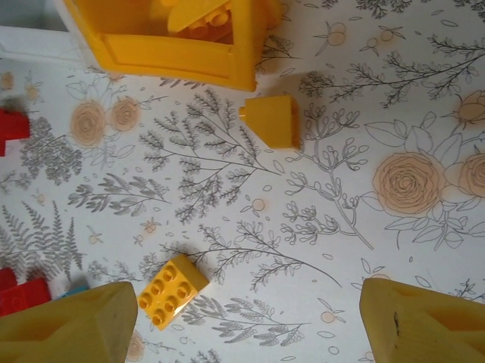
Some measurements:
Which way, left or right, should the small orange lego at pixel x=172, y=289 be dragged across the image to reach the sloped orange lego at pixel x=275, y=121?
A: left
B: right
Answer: B
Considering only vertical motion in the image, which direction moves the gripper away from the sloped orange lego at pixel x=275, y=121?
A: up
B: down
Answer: B
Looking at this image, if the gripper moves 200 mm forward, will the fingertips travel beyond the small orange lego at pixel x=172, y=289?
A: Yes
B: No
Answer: A
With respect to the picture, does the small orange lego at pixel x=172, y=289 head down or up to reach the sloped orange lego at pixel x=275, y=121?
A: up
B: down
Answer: A
